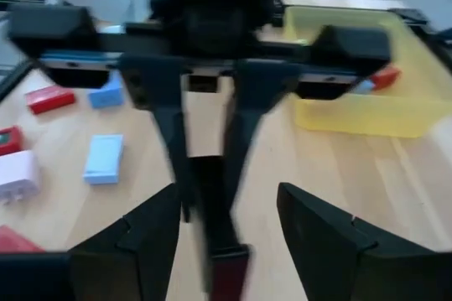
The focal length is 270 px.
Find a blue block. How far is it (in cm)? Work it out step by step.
Pixel: (102, 165)
Opposite edges: (88, 157), (119, 161)
Span in the image = sqrt((119 - 88)^2 + (161 - 157)^2) = 31 px
True span ≈ 3.7 cm
Distance = focal length * true span / span in the image = 270 * 3.7 / 31 = 32.2 cm
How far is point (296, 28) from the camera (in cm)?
50.2
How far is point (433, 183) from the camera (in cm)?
31.3
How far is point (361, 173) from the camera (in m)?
0.321
